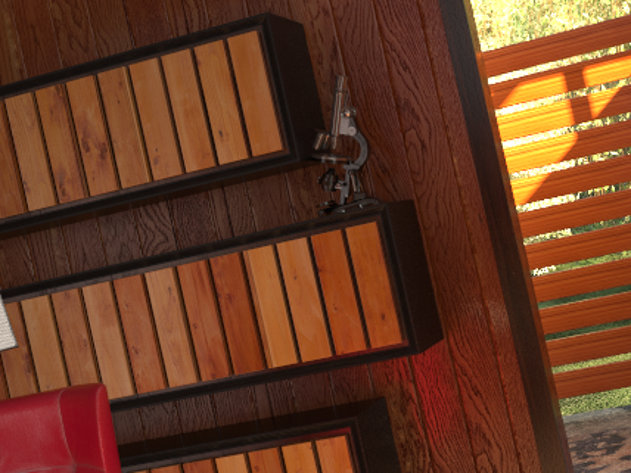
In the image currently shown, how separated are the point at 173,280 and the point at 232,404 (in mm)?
499

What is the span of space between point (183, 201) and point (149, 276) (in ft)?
1.22

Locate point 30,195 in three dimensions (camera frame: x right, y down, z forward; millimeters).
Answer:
(-769, -111, 3543)

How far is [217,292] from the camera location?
11.2 ft

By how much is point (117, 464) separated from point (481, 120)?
1452mm

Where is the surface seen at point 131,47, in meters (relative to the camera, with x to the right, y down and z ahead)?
(-0.53, -0.54, 3.78)

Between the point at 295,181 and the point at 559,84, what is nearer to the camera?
the point at 295,181

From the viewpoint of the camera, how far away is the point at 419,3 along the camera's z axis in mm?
3525

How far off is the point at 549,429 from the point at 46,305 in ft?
4.57

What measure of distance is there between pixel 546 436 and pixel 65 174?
1.46 meters

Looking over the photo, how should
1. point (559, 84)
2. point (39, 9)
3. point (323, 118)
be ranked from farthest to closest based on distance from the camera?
point (559, 84), point (39, 9), point (323, 118)

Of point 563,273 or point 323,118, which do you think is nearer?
point 323,118

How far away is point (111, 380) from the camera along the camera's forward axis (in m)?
3.50

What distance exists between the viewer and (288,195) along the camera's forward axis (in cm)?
366

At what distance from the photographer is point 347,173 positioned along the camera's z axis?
3397 mm

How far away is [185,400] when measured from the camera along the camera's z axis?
12.4 feet

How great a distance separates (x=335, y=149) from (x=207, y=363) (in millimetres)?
651

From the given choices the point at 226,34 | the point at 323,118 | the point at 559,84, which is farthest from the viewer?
the point at 559,84

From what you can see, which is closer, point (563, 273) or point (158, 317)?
point (158, 317)

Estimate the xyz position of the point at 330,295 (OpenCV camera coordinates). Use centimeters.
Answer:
(4, 15, 331)

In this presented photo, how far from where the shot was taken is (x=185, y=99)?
3.40 meters

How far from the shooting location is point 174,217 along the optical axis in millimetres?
3767

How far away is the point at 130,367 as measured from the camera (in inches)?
138
